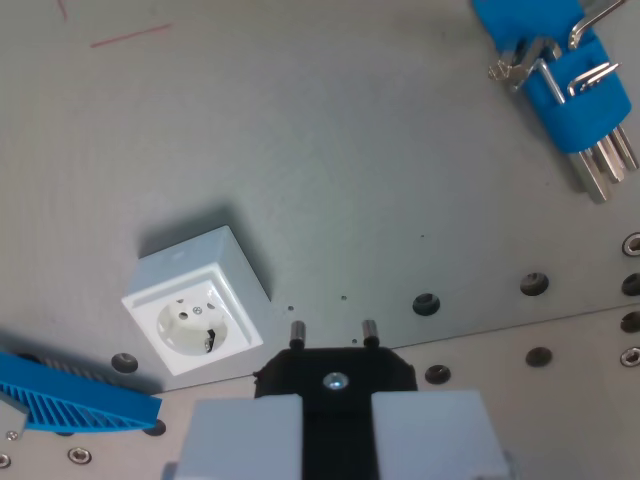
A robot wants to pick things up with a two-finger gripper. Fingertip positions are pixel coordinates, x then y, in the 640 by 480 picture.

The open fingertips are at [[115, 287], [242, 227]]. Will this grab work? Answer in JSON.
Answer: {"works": true}

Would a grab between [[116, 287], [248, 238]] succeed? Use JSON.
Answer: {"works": true}

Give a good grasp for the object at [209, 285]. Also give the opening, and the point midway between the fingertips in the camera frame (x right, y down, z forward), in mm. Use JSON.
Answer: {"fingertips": [[120, 291], [256, 256]], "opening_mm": 86, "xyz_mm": [-81, 17, 360]}

